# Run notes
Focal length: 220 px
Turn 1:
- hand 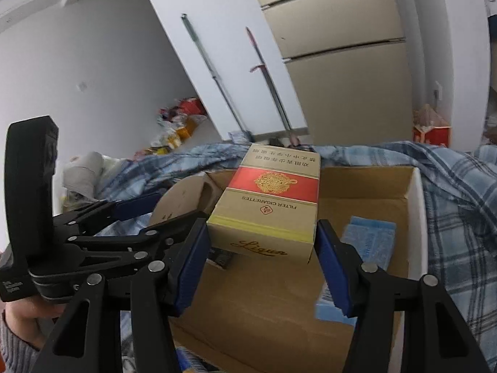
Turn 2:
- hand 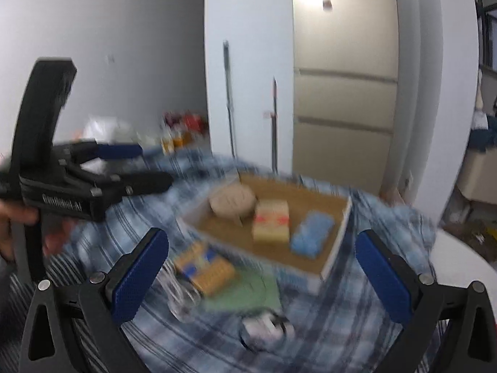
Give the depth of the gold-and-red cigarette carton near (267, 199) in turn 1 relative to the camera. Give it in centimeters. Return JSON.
{"estimate_cm": 12.6}

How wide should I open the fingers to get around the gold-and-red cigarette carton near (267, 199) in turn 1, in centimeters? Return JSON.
{"estimate_cm": 5.6}

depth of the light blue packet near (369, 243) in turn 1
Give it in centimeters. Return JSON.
{"estimate_cm": 14.7}

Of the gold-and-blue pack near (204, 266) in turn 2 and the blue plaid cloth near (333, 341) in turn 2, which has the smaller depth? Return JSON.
{"estimate": "blue plaid cloth"}

